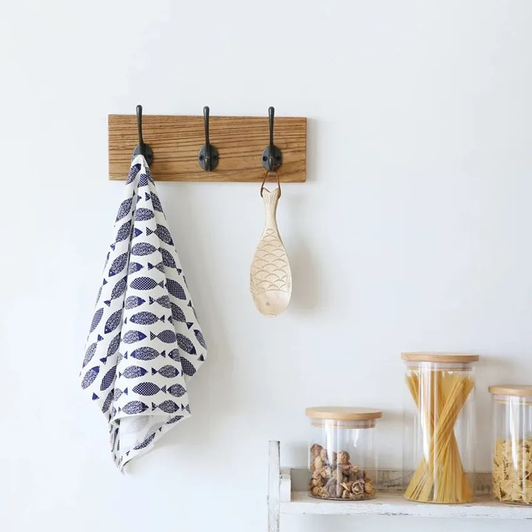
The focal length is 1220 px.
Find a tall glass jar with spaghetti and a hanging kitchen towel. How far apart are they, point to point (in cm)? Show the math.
Tall glass jar with spaghetti: at (439, 427), depth ≈ 187.4 cm
Hanging kitchen towel: at (141, 328), depth ≈ 185.8 cm
Gap across the image ≈ 48.3 cm
Depth gap = 187.4 − 185.8 = 1.6 cm
Distance = √(gap across the image² + depth gap²) = √(48.3² + 1.6²) = 48.3 cm
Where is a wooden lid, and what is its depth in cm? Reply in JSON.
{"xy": [439, 357], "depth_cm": 186.9}
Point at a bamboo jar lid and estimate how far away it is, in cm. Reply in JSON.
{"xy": [343, 413], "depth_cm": 185.7}
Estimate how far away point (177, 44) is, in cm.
200.7
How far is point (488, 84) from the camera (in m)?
2.006
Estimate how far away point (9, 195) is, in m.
1.991
